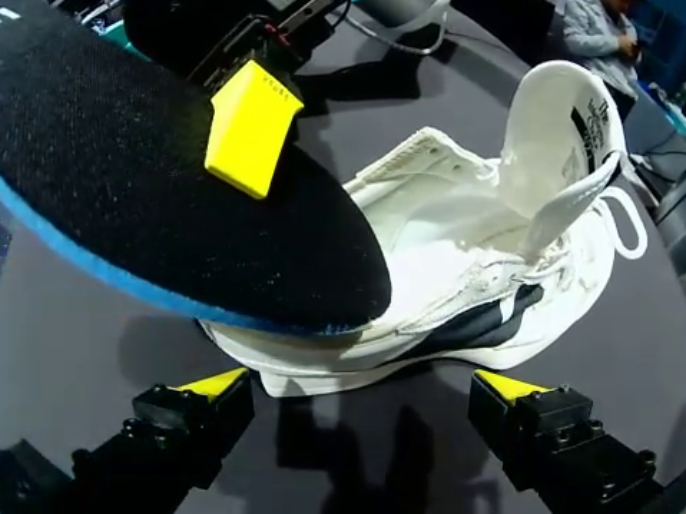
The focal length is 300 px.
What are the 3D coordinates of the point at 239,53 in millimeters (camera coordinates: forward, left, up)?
(109, 49, 92)

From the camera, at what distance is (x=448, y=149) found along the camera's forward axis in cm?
11.6

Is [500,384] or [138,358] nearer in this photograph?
[500,384]

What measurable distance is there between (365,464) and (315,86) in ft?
1.341

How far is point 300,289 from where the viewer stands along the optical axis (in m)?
0.076

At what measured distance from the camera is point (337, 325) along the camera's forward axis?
0.081 metres

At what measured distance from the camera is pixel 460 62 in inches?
15.46

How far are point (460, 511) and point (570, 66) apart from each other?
246 millimetres

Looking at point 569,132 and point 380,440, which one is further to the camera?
point 380,440

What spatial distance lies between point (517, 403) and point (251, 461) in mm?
174

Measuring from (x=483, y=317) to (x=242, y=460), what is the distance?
17.7 cm

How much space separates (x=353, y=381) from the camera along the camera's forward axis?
0.178 m

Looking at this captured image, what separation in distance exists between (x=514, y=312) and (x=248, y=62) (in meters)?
0.161

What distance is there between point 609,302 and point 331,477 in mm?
275

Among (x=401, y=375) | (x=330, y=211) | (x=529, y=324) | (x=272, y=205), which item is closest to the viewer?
(x=272, y=205)

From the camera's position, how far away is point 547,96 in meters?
0.079

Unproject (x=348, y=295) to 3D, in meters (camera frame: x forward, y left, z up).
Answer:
(0.091, -0.002, -0.012)

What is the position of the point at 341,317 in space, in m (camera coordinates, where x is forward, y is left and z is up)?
(0.083, 0.001, -0.017)

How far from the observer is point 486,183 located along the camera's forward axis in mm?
131

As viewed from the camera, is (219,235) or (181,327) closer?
(219,235)

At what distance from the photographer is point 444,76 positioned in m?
0.364

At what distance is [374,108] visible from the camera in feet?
1.061

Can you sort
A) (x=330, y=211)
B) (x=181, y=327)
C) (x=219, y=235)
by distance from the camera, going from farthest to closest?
(x=181, y=327) > (x=330, y=211) > (x=219, y=235)
